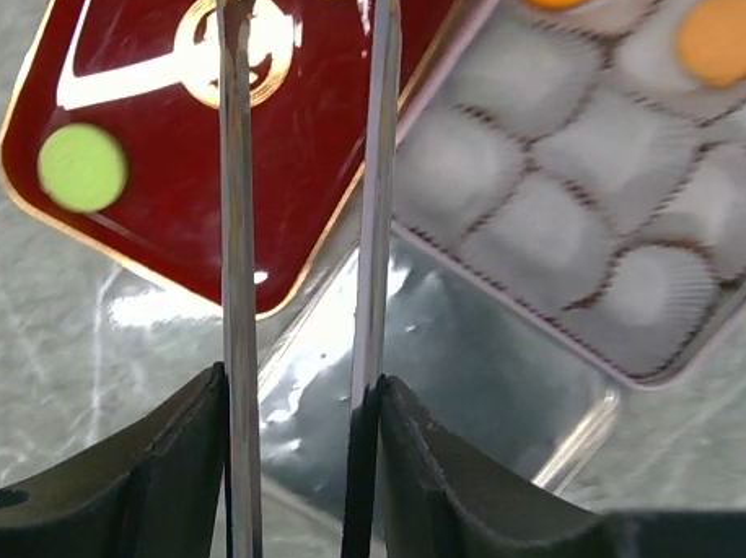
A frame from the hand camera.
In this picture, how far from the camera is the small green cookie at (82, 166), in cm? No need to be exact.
About 33 cm from the camera.

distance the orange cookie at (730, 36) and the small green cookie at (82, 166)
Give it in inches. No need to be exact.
Roughly 12 in.

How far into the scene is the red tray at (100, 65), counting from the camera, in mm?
319 mm from the camera.

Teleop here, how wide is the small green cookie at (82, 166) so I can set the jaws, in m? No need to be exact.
I'd put it at 0.05 m.

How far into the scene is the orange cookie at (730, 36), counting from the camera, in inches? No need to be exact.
I'd estimate 11 in.

